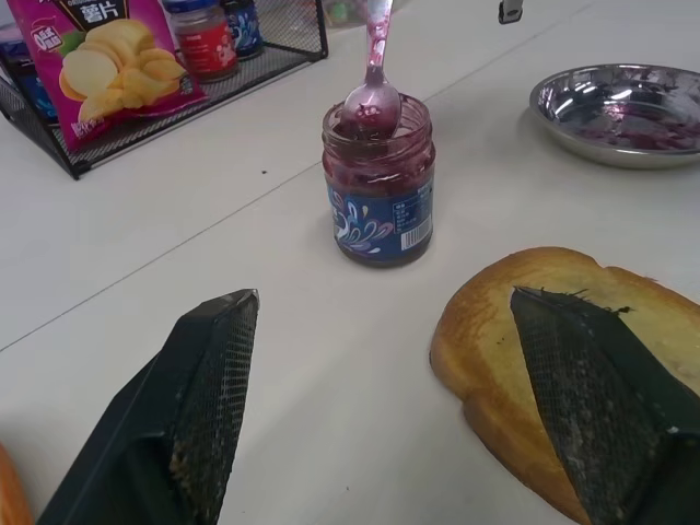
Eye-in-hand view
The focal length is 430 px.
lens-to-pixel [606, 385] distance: 67 mm
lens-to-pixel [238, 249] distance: 270 mm
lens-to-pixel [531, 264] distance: 211 mm
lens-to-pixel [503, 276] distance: 208 mm
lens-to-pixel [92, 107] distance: 361 mm
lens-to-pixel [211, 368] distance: 71 mm
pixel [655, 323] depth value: 179 mm
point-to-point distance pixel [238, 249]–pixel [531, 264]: 168 mm
